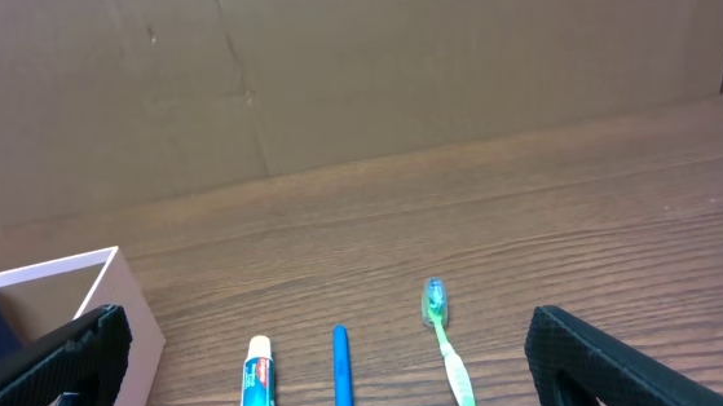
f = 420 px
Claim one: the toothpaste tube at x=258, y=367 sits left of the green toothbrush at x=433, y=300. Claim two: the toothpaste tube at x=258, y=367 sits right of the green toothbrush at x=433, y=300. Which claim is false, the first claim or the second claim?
the second claim
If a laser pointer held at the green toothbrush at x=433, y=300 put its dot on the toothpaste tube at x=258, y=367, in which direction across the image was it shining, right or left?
left
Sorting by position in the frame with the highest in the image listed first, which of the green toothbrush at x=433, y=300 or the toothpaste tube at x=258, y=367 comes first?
the green toothbrush
